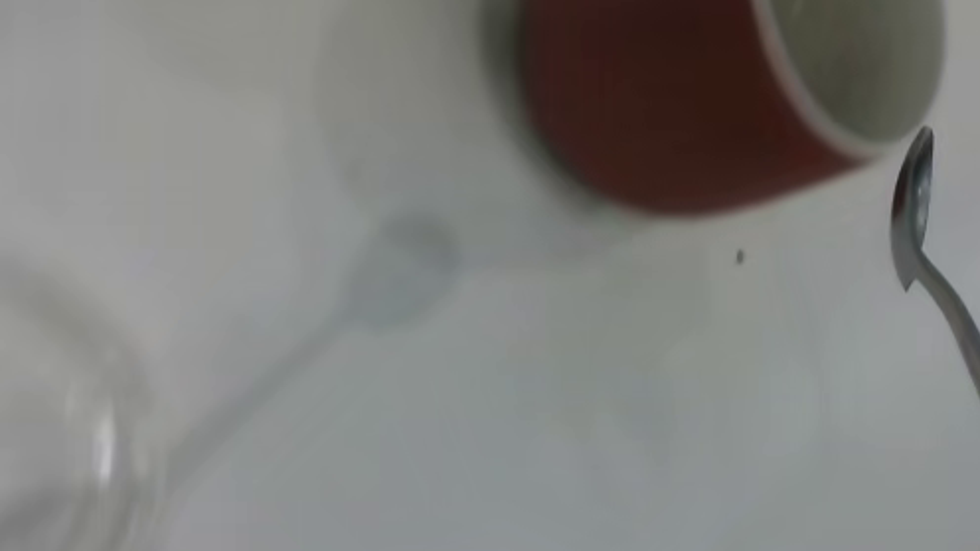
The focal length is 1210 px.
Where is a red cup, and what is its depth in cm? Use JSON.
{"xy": [732, 42], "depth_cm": 27.8}
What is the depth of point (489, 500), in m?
0.327
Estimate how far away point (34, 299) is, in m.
0.252
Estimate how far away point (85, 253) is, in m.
0.260
